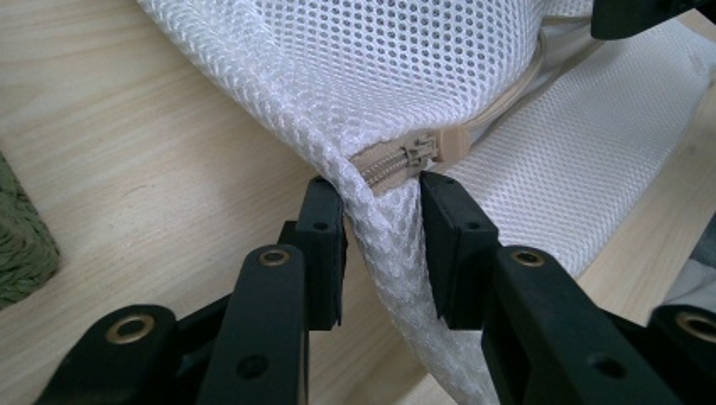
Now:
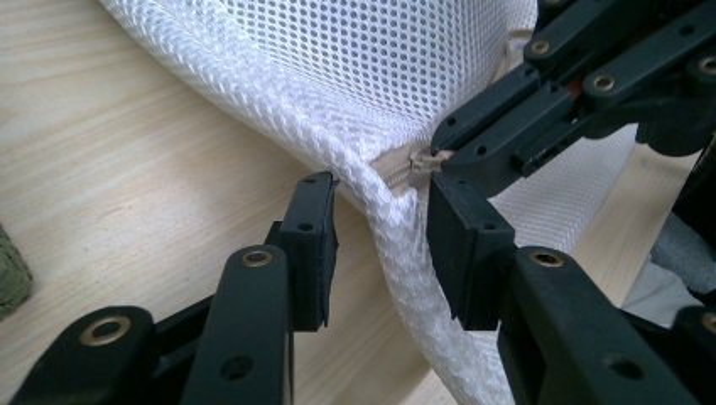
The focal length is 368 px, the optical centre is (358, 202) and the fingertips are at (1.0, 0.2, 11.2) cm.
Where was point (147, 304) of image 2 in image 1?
[171, 283]
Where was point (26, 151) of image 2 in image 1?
[54, 126]
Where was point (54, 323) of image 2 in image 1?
[81, 297]
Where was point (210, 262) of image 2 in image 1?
[232, 243]
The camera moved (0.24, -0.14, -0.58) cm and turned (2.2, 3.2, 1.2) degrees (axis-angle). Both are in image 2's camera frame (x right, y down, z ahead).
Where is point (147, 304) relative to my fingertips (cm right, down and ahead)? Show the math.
Same point in image 1: (171, 283)
Lens distortion: small
With the camera's turn undone = (171, 283) rotated by (-2.2, -3.2, -1.2) degrees = (144, 305)
Parallax in x = 144 - 147 = -3 px, too small to triangulate
Depth ≈ 12.9 cm
Right of the camera = (x - centre x) × depth / focal length = (147 - 358) × 12.9 / 368 = -7.4 cm
Down from the camera = (y - centre y) × depth / focal length = (304 - 202) × 12.9 / 368 = 3.6 cm
Offset = (right, down, depth) - fingertips = (-7.4, 3.6, 12.9) - (1.0, 0.2, 11.2) = (-8.4, 3.4, 1.7) cm
Between the fingers? no
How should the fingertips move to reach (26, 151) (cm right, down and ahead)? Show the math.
Same point in image 1: (54, 126)
Lens distortion: small
With the camera's turn undone = (54, 126) rotated by (-2.2, -3.2, -1.2) degrees = (19, 144)
Parallax in x = 19 - 26 = -7 px, too small to triangulate
Depth ≈ 14.0 cm
Right of the camera ≈ -12.8 cm
Down from the camera ≈ -2.0 cm
Offset = (right, down, depth) - fingertips = (-12.8, -2.0, 14.0) - (1.0, 0.2, 11.2) = (-13.8, -2.2, 2.8) cm
Between the fingers? no
